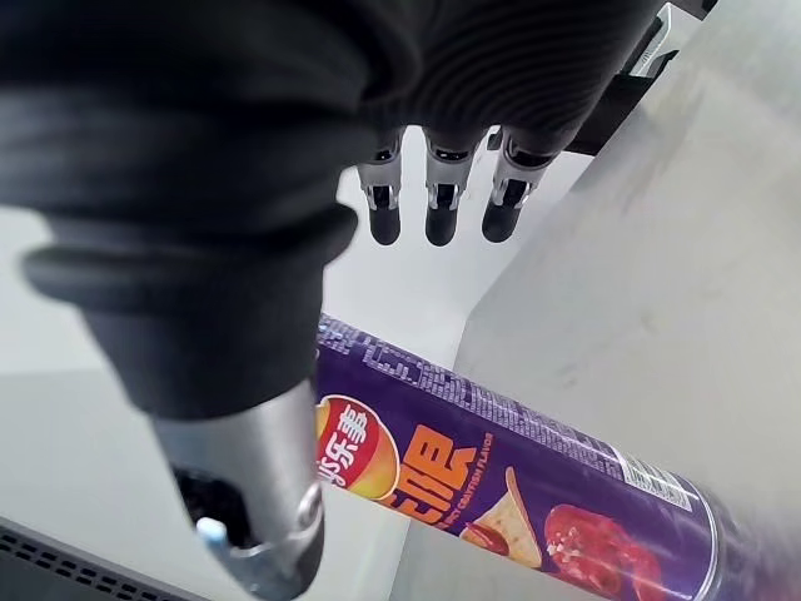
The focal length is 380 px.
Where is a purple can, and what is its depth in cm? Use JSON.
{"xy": [416, 438], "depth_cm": 12.6}
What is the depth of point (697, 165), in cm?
30.9
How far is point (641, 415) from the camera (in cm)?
26.1
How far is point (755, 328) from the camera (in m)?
0.205
